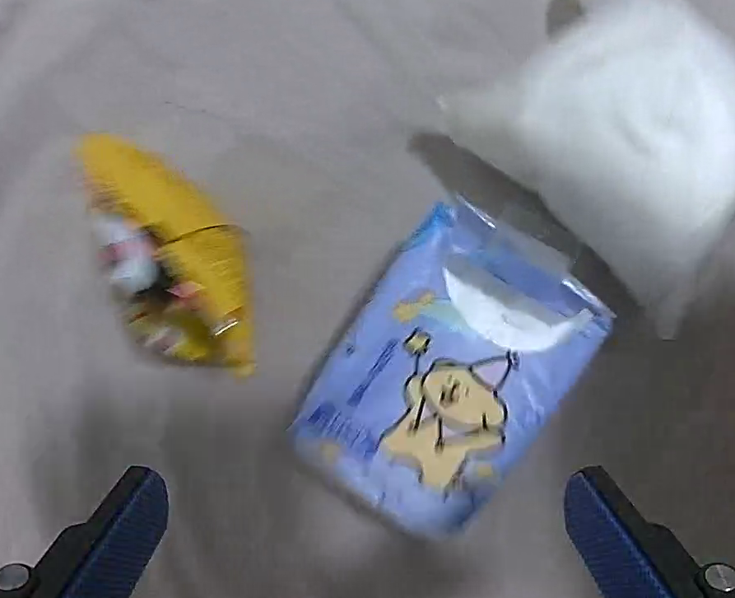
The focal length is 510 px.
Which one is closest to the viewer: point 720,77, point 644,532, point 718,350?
point 644,532

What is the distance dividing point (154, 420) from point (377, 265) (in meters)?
0.103

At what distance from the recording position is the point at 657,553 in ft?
0.225

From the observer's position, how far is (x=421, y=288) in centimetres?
14.7

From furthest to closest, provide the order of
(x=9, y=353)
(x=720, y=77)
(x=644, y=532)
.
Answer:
(x=9, y=353) > (x=720, y=77) > (x=644, y=532)

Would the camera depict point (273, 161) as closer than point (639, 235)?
No

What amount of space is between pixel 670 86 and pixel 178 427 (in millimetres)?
204

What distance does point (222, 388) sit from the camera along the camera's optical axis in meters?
0.177

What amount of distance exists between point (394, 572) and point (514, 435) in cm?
7.4

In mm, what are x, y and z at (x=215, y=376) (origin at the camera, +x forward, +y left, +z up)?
(177, 55, -28)

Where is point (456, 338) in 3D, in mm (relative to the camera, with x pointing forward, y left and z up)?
(142, -25, -11)

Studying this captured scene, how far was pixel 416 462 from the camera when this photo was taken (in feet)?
0.459

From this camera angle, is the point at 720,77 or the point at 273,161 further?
the point at 273,161

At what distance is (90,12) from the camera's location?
0.639 ft

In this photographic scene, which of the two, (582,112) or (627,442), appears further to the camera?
(627,442)

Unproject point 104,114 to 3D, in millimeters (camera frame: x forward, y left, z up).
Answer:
(191, 115, 83)

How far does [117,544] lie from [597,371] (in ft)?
0.506

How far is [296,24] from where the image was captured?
184 mm

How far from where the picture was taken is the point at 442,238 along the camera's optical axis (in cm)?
15.2

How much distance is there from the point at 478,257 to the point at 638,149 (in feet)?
0.187

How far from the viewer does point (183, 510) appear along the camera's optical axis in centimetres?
17.6

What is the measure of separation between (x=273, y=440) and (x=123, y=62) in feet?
0.577

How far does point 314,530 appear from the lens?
0.559 ft
